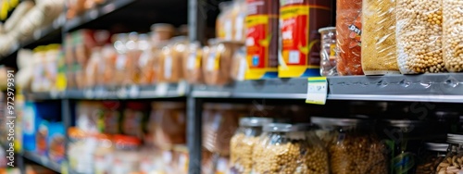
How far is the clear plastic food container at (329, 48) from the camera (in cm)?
93.2
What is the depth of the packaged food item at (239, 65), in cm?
130.3
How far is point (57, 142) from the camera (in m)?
2.770
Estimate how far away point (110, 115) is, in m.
2.457
